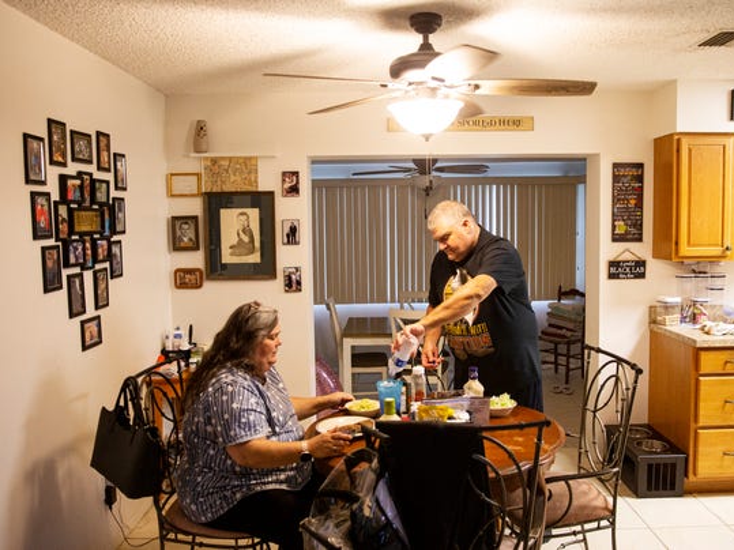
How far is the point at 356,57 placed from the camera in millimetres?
3085

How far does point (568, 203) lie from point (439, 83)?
17.6 feet

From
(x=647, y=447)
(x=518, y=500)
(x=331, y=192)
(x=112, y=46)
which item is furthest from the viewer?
(x=331, y=192)

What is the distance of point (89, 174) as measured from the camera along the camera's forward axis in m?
2.90

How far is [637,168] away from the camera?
3949mm

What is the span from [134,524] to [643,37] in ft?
11.4

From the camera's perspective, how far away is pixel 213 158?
3.95 meters

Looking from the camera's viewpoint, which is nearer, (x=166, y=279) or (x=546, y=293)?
(x=166, y=279)

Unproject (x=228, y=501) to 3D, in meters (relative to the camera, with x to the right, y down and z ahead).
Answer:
(-0.47, 0.76, 2.13)

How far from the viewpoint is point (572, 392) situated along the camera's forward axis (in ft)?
18.9

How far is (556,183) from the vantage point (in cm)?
725

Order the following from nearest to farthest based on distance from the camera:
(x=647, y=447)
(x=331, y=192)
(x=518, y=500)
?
1. (x=518, y=500)
2. (x=647, y=447)
3. (x=331, y=192)

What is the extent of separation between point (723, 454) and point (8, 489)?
3.52 metres

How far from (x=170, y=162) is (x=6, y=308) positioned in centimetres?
187

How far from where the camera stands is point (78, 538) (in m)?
2.75

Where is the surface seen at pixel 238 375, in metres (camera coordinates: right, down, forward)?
(-0.43, 0.33, 2.11)

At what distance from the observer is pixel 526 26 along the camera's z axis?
263cm

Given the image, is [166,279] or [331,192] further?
[331,192]

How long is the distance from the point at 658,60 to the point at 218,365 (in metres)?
2.67

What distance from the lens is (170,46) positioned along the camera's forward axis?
2.91 meters

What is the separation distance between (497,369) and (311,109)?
2100mm

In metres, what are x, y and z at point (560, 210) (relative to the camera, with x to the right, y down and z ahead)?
(2.26, -0.76, 7.29)
